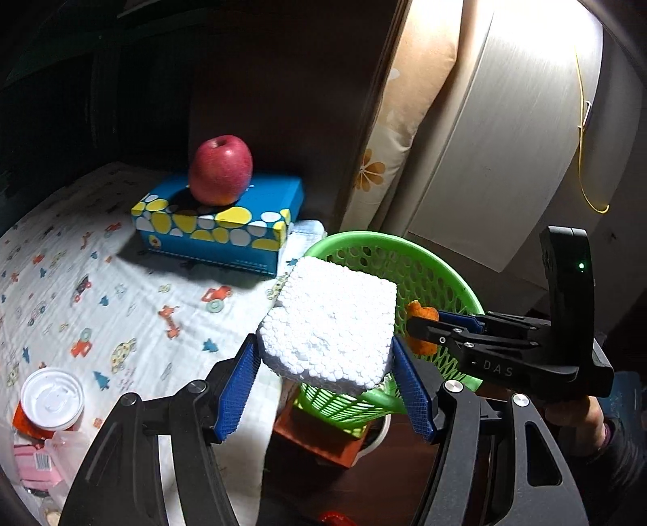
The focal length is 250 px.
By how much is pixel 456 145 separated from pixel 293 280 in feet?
1.857

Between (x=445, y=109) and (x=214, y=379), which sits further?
(x=445, y=109)

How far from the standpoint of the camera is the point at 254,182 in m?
0.342

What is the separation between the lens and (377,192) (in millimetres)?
693

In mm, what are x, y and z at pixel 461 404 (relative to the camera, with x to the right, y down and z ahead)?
(45, 42, 64)

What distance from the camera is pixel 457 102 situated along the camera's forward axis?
416 millimetres

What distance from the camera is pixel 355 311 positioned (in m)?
0.124

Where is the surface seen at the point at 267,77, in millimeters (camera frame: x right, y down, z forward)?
(-82, -297, 280)

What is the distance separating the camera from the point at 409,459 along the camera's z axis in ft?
2.184

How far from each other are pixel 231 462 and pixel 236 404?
15.5cm

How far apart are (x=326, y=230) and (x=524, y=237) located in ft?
1.979

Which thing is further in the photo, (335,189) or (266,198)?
(335,189)

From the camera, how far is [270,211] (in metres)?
0.292

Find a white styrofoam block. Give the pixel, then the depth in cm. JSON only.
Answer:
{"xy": [330, 324], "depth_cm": 11.8}

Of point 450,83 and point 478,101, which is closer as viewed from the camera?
point 478,101

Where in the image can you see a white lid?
[52,399]

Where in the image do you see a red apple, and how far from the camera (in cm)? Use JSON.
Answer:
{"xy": [220, 170], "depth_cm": 24.3}

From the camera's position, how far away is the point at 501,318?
188 millimetres

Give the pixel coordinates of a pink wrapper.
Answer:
[34, 465]

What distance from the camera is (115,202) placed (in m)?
0.389

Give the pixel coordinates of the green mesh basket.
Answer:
[376,247]

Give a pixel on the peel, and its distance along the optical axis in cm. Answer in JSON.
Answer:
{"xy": [422, 313], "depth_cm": 20.3}

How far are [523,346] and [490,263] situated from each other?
0.673 meters
